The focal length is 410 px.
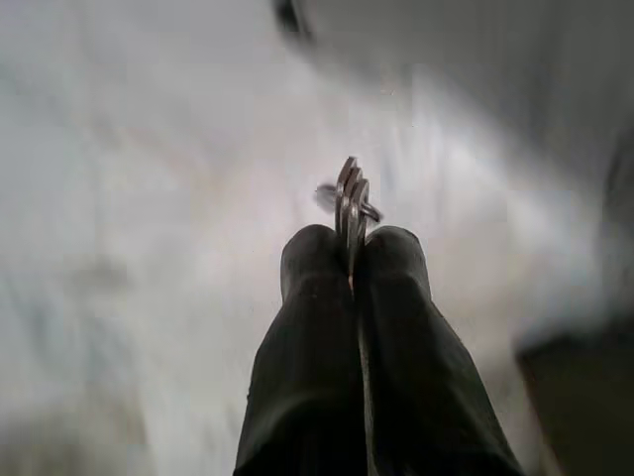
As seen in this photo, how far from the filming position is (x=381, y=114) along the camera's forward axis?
0.59 m

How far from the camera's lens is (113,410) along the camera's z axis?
31.11 inches

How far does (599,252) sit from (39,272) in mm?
1056

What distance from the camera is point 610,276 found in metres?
0.80

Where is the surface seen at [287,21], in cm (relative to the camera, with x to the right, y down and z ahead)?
(-5.3, -29.5, 53.7)

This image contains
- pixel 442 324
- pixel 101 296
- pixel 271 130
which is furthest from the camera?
pixel 101 296

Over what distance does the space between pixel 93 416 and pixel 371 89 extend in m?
0.81

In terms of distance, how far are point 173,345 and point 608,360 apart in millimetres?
897

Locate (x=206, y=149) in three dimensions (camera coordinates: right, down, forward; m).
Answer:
(-0.176, -0.131, 0.583)

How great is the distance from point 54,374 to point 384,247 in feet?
2.98

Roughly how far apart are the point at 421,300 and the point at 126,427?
0.93 meters

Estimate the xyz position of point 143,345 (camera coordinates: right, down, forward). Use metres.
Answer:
(-0.348, 0.202, 0.751)

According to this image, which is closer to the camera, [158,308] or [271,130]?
[271,130]

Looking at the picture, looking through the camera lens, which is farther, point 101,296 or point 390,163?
point 101,296

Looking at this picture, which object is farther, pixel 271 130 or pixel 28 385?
pixel 28 385

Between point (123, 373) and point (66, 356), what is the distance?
0.11 metres

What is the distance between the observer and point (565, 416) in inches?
34.62

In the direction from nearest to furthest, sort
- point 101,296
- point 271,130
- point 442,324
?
point 442,324 → point 271,130 → point 101,296

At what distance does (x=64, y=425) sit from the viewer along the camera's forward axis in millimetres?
797

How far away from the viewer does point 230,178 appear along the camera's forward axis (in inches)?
23.84

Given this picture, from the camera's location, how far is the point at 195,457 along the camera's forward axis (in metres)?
0.85

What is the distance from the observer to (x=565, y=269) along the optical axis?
0.78 metres

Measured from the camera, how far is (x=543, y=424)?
894 mm
